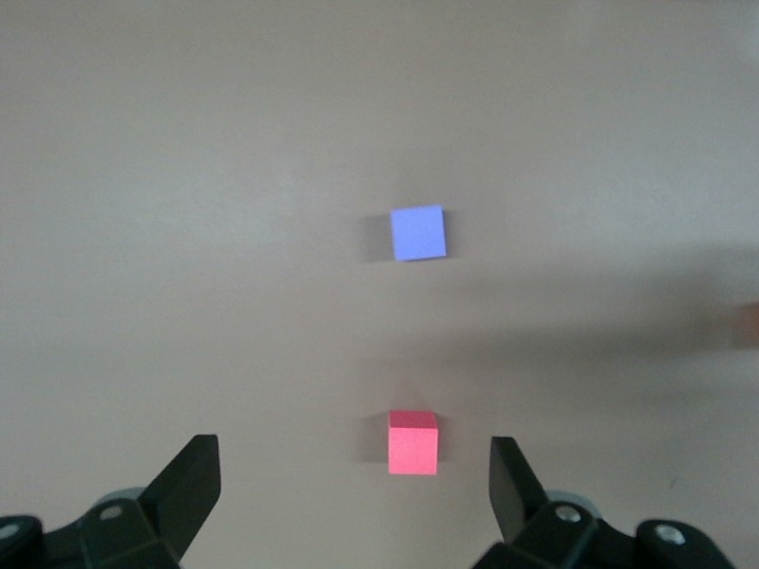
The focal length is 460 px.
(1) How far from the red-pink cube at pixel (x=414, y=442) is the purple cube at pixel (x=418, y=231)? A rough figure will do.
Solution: about 266 millimeters
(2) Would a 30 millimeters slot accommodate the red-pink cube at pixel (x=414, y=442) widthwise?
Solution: no
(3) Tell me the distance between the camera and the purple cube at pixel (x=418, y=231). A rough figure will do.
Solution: about 552 millimeters
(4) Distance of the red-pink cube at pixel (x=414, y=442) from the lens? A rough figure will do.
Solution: about 583 millimeters
